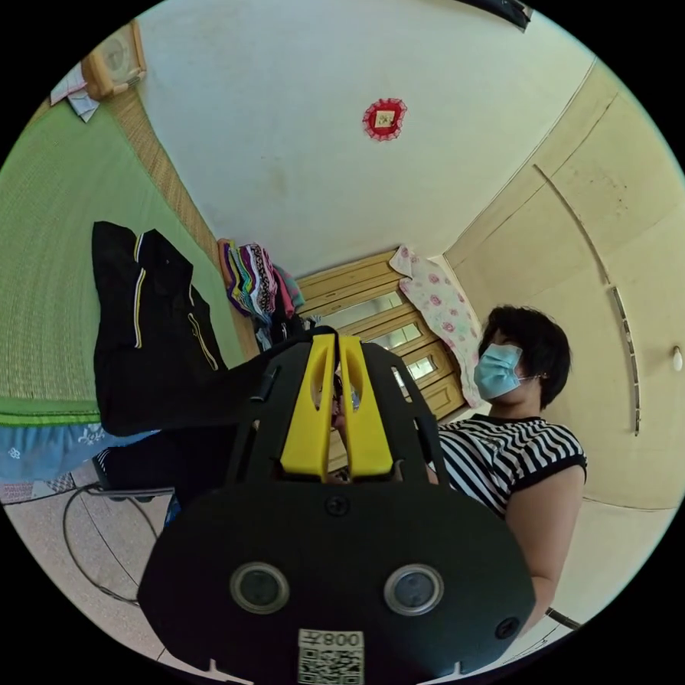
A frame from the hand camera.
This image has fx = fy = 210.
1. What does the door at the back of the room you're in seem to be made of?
Wood, with glass-like panels
2. How far away does the surface at (356, 183) sit from the point where this was shot in centimeters? Write numbers in words.
one hundred twenty centimetres
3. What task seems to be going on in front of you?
Someone seems to be handling or folding clothes, with a dark garment laid out on the bed.
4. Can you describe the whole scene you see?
I'm in a room with pale walls, where a bed with a green mat has a black garment with striped trim on it and a pile of colorful folded fabric near the wall. A person with short dark hair, a light blue face mask and a black-and-white striped top is on the right. My black gripper with yellow fingers is in the foreground, and a red-edged decoration hangs on the wall.
